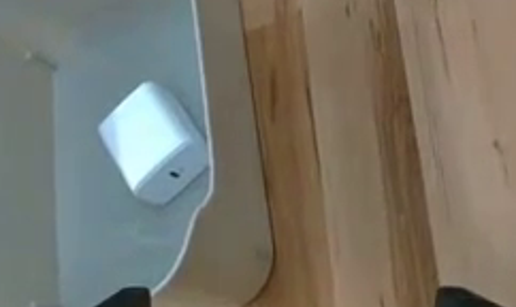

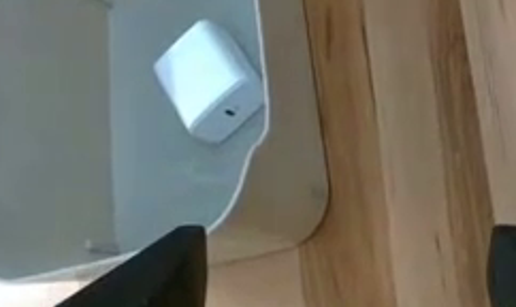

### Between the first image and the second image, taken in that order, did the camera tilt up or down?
down

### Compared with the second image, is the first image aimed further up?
yes

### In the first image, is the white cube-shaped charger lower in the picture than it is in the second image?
yes

